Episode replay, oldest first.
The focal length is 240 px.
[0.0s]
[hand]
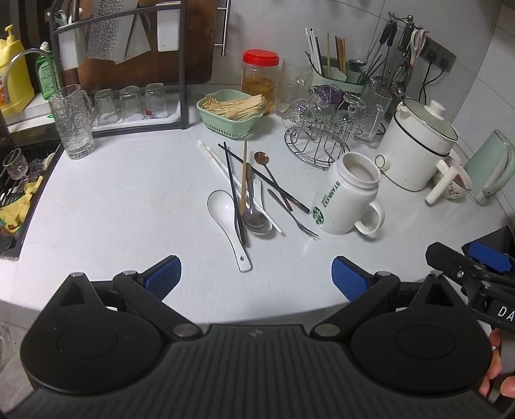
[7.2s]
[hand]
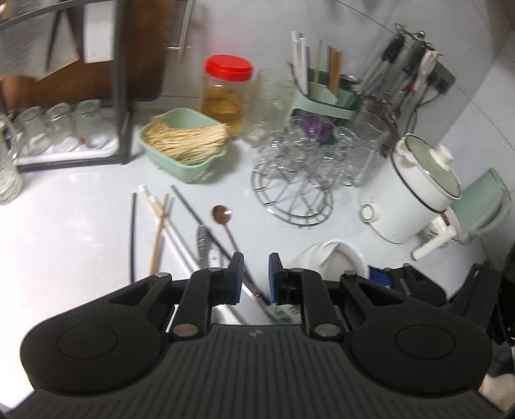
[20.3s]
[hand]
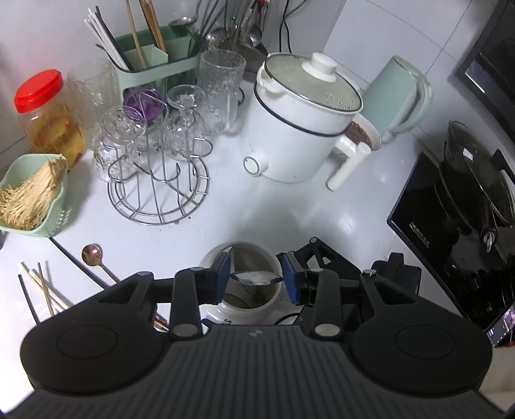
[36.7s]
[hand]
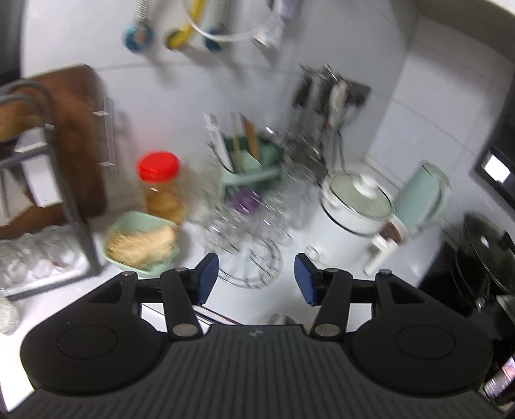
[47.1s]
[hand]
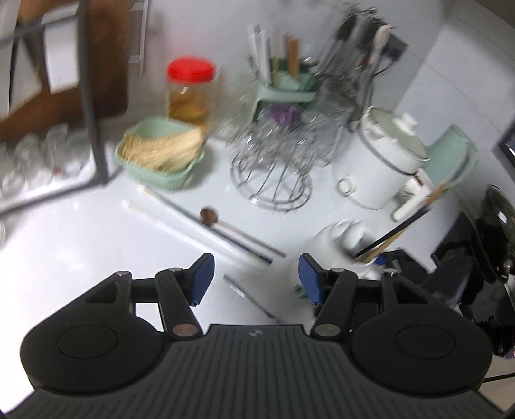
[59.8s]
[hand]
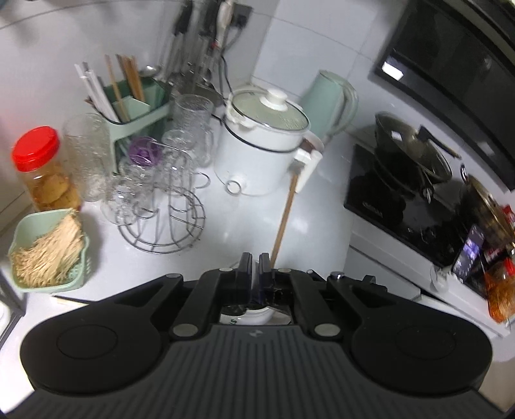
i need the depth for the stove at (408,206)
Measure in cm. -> around 71.2 centimeters
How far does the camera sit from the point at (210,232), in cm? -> around 43.9 centimeters
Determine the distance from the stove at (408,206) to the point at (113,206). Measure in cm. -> around 83.8 centimeters
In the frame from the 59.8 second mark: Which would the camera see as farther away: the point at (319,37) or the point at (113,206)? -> the point at (319,37)
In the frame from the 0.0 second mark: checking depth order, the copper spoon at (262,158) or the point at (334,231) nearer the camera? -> the point at (334,231)
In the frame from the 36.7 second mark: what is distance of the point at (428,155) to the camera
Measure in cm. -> around 81.3 centimeters
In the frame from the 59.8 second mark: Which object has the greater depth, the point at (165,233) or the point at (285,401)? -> the point at (165,233)
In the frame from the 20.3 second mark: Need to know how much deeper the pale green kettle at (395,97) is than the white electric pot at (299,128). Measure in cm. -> around 17.9 centimeters
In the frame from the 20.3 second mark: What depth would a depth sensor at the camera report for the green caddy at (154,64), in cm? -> around 33.4 centimeters
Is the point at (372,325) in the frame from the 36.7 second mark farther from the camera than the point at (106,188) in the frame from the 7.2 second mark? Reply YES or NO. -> NO
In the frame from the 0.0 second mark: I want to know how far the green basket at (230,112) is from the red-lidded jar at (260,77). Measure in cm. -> around 13.3 centimeters
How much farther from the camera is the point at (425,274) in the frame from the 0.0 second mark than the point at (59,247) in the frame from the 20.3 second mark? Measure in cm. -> 10.7 centimeters
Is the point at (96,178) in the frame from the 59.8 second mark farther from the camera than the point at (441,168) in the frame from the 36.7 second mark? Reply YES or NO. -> NO
